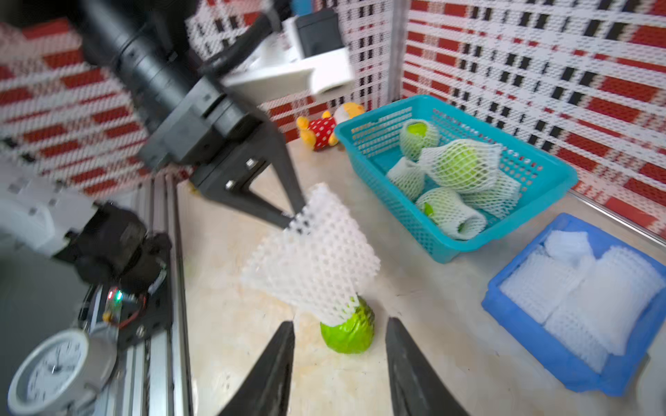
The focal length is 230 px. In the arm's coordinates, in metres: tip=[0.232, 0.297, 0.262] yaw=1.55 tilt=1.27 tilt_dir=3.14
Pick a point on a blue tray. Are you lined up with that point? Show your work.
Blue tray: at (567, 367)
Going straight down, the gripper lands: below the picture
Gap right in the picture ≈ 0.241 m
Gap up in the picture ≈ 0.036 m
Picture right, in the arm's axes = (cos(yaw), sin(yaw)) = (cos(1.55), sin(1.55)) = (0.021, 1.000)
Picture up, in the arm's axes = (-sin(yaw), cos(yaw)) = (-1.000, 0.021)
Move = gap right × picture right + gap up × picture up = 0.241 × (0.021, 1.000) + 0.036 × (-1.000, 0.021) = (-0.031, 0.242) m
New position = tip + move = (0.232, 0.297) + (-0.031, 0.242) = (0.201, 0.539) m
Distance to move = √((-0.031)² + 0.242²) = 0.244 m
Lined up (within 0.02 m)? 0.244 ≥ 0.02, so no
